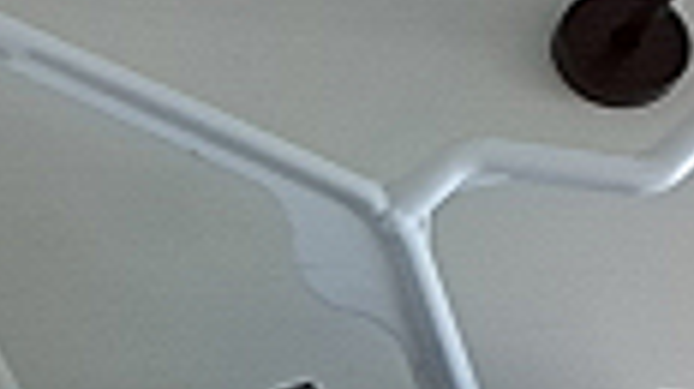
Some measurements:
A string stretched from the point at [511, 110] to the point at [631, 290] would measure 6.3 centimetres.
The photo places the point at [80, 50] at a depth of 17.7 centimetres.
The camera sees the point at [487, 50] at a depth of 16.9 centimetres.
